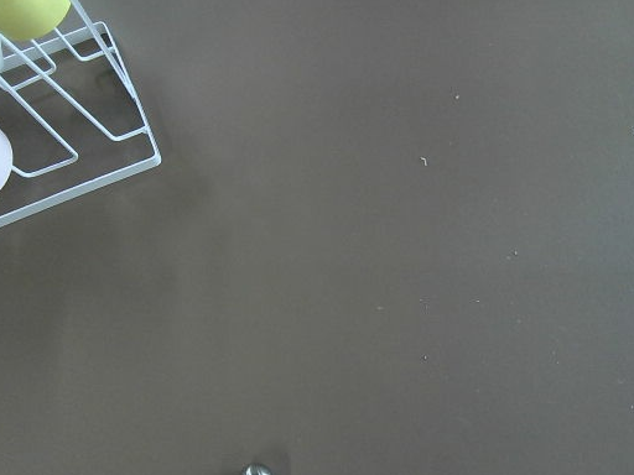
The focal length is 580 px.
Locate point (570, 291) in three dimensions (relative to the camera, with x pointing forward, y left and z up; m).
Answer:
(0.437, -0.193, -0.041)

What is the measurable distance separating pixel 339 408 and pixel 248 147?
216mm

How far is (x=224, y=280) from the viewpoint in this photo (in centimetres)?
43.9

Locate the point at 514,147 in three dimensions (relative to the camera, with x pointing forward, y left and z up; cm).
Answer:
(46.7, -16.0, 7.3)

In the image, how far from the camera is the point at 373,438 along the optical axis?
16.13 inches

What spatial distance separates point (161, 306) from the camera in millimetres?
434

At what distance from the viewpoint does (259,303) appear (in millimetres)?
434

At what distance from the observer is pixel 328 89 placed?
1.573ft

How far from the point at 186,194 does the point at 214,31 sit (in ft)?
0.48

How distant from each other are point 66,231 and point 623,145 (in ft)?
1.48

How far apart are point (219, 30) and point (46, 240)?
224mm

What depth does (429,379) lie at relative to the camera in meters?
0.42

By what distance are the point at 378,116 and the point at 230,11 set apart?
0.16 meters

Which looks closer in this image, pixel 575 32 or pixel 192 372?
pixel 192 372

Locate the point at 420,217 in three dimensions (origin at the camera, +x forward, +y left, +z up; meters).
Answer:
(0.452, -0.081, 0.016)

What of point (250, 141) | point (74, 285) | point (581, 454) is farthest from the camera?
point (250, 141)

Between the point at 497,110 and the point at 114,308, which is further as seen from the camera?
the point at 497,110

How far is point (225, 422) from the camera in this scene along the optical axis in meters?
0.41

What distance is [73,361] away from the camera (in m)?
0.42

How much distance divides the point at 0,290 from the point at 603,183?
0.48 m

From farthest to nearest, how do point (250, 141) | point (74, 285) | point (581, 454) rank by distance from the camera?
1. point (250, 141)
2. point (74, 285)
3. point (581, 454)

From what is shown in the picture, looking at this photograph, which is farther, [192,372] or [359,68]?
[359,68]

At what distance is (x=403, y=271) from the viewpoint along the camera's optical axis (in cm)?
44.1
